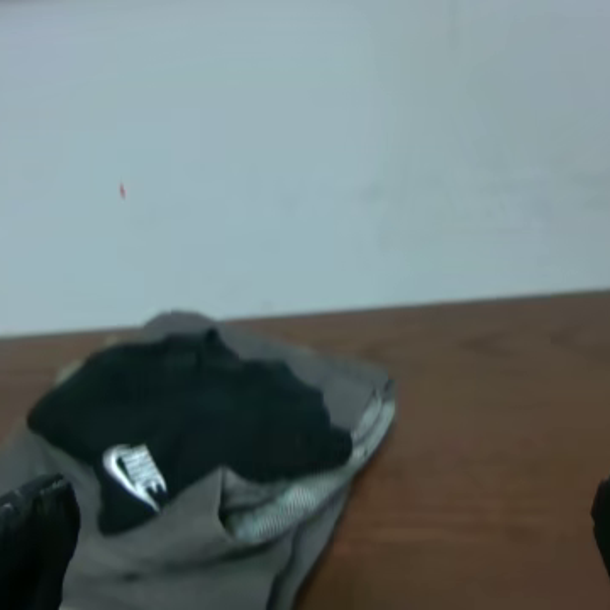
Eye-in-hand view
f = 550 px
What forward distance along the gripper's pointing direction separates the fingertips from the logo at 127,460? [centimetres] Something like 17.0 cm.
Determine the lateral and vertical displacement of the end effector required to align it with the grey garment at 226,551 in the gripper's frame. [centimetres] Go 5.6 cm left and 16.1 cm down.
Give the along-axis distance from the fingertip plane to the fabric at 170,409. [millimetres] I'd say 216 mm.
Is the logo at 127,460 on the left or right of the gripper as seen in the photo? It's left for the logo at 127,460.
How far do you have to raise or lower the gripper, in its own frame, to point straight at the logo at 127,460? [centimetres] It's 14.3 cm down in the gripper's frame.
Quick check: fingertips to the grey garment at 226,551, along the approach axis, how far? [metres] 0.123 m ahead.
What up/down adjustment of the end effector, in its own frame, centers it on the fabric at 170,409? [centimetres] The gripper should go 14.2 cm down.
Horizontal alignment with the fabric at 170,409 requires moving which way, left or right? That's left.
